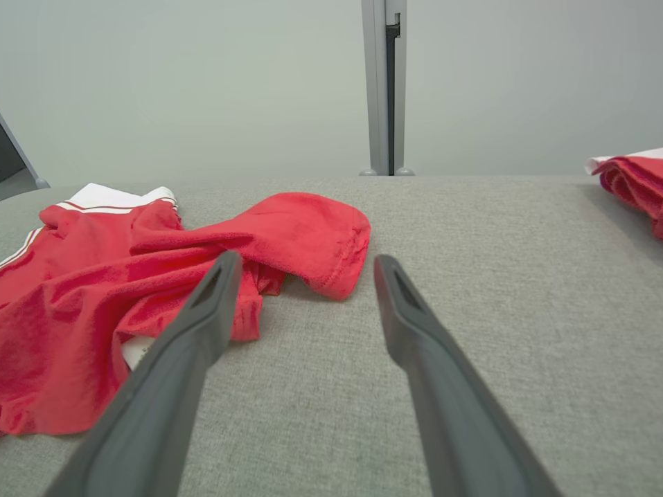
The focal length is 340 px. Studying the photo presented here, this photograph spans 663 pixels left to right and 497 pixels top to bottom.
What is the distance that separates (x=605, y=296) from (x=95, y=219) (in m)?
0.402

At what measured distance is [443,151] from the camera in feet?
2.003

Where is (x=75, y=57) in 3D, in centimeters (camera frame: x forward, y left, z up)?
(65.2, 53.8, 40.3)

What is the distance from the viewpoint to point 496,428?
0.061 meters

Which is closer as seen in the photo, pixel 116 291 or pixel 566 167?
pixel 116 291

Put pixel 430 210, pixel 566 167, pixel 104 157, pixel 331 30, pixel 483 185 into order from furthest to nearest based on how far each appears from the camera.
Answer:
pixel 104 157 > pixel 566 167 > pixel 331 30 > pixel 483 185 > pixel 430 210

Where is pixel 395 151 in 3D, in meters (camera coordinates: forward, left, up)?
(0.631, -0.116, 0.181)

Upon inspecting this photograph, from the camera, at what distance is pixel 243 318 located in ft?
0.593

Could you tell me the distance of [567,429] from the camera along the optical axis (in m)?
0.145

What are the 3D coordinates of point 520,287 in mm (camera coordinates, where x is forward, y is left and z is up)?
(209, -113, -23)

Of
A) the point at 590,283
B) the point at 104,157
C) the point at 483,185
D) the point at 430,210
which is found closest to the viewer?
the point at 590,283

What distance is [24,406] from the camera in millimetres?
164

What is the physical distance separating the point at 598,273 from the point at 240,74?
61.3 centimetres

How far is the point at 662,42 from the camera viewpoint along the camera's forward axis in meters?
0.452

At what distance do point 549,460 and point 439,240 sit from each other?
14.9 cm

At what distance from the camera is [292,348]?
0.617 ft

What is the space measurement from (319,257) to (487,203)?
0.175 metres

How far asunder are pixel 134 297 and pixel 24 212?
15.44 inches

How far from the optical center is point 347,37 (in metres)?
0.534

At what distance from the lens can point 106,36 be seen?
2.012 ft

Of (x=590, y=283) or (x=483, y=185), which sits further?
(x=483, y=185)

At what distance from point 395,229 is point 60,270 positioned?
0.255 meters

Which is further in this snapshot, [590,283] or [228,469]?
[590,283]
